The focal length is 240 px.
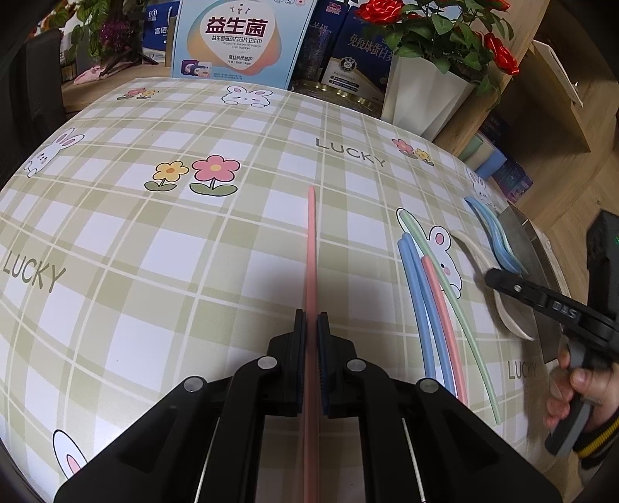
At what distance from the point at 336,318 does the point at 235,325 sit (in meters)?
0.06

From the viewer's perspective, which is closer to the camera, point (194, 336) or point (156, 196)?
point (194, 336)

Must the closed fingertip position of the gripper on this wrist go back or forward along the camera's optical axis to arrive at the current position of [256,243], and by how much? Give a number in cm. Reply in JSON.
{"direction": "forward", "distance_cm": 2.0}

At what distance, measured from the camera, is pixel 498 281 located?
0.17 metres

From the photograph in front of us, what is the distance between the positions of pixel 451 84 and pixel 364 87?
0.31 m

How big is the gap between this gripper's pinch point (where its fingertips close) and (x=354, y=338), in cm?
3.1

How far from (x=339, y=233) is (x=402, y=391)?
0.420 ft

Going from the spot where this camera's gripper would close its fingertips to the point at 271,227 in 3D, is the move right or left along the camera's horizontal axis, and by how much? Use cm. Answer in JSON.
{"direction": "left", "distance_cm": 2.5}

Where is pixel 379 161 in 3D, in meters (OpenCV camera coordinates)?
(0.090, -0.119, 0.270)

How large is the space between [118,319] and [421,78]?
49.5cm

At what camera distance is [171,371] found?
9.4cm

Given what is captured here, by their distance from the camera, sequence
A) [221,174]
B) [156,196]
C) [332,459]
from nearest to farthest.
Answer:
[332,459] → [156,196] → [221,174]

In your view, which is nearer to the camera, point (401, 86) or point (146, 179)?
point (146, 179)

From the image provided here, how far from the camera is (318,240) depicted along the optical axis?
0.17m

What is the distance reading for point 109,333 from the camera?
90 millimetres

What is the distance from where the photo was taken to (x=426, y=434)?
0.05 metres

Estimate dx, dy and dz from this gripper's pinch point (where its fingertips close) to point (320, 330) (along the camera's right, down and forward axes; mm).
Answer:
(6, -2, -28)

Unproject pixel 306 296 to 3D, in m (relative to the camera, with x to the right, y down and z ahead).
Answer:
(-0.001, 0.023, 0.140)

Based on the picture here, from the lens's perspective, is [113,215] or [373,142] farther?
[373,142]

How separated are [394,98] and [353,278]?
409 millimetres

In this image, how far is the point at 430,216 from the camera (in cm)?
23.7

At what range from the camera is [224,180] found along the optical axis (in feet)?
0.57

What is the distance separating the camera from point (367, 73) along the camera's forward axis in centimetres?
48.5

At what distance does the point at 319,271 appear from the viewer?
6.05 inches

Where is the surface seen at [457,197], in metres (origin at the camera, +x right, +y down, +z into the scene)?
(0.227, -0.090, 0.300)

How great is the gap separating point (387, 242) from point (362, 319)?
0.250ft

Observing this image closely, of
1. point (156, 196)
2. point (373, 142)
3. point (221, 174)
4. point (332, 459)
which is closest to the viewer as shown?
point (332, 459)
